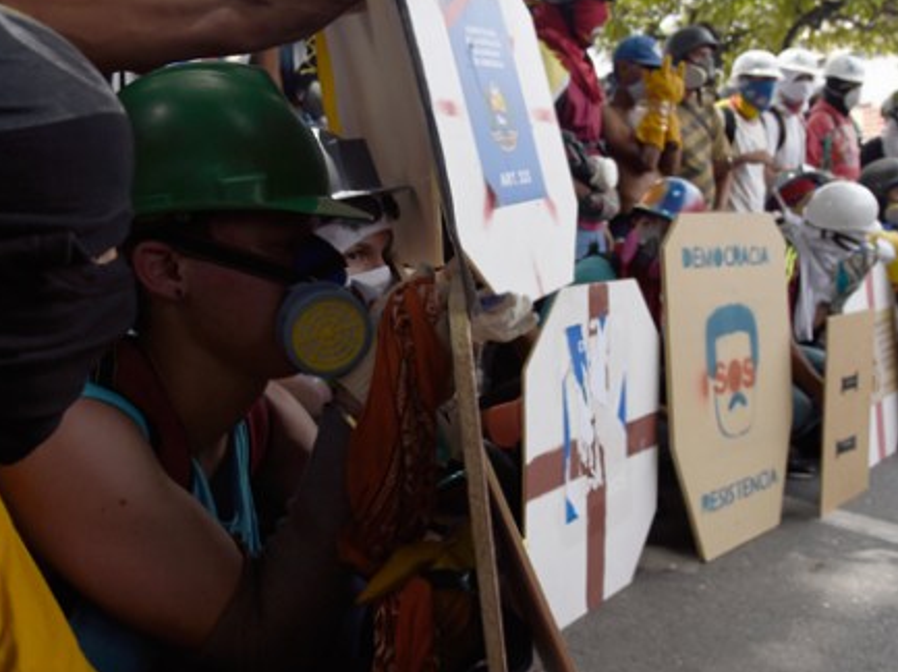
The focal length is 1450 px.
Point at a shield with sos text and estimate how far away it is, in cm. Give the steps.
Pixel: (728, 372)
Edges: (720, 214), (733, 546)
Size in the image = √((733 - 720)² + (546 - 214)²) = 332 px
Actual size ≈ 86.7 cm
Distance = focal length · actual size / size in the image = 1450 · 86.7 / 332 = 378.7 cm
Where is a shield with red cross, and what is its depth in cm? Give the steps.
Pixel: (590, 442)
Edges: (577, 617), (602, 285)
Size in the image = √((602 - 577)² + (617 - 285)²) = 333 px
Actual size ≈ 74.9 cm
Distance = focal length · actual size / size in the image = 1450 · 74.9 / 333 = 326.1 cm
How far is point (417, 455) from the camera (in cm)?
181.7
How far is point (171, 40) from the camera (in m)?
1.587
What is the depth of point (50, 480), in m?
1.663
